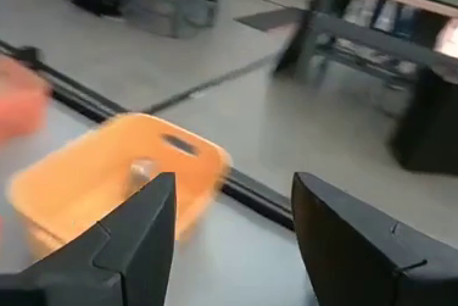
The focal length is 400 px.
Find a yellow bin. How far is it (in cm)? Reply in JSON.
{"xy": [74, 187], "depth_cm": 43.3}
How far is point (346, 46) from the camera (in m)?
3.114
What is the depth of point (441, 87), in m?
2.050
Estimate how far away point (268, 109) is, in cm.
259.7
